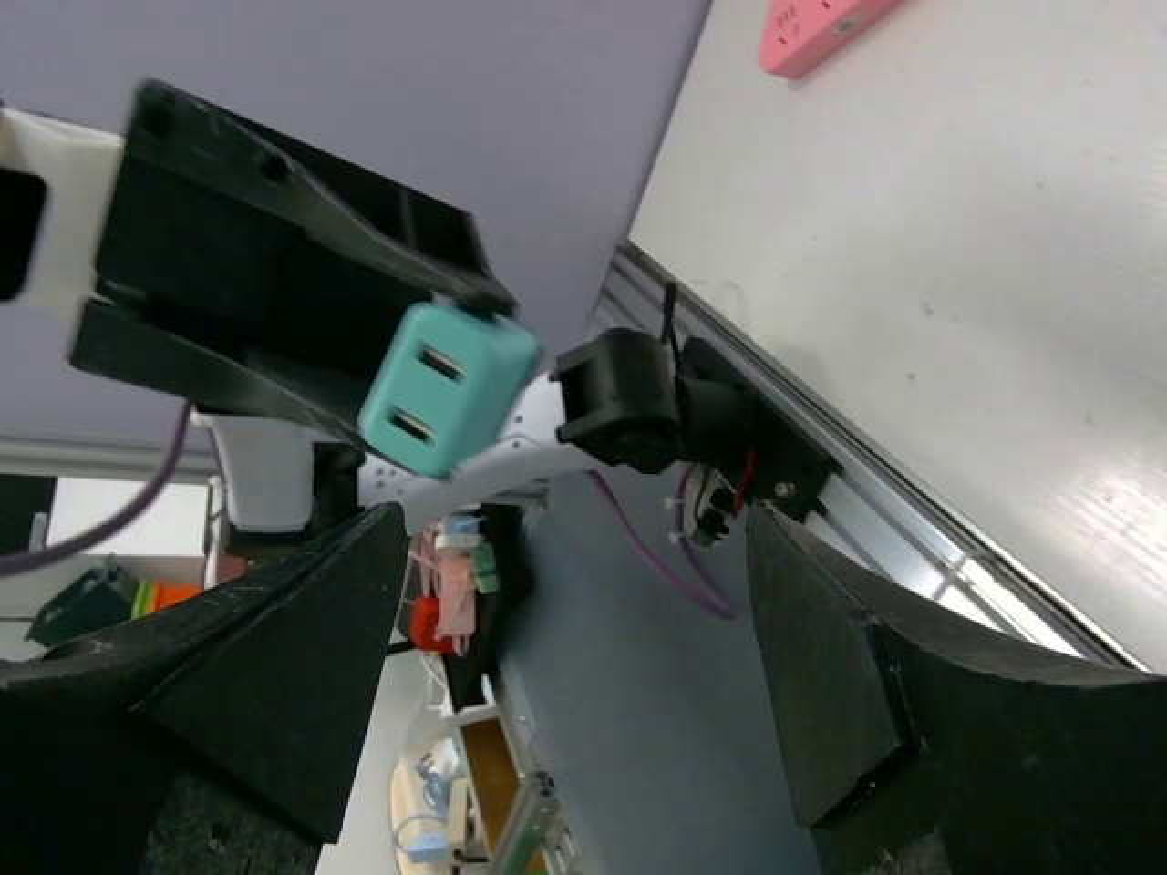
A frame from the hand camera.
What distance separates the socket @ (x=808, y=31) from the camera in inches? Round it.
19

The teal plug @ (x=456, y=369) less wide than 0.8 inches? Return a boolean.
false

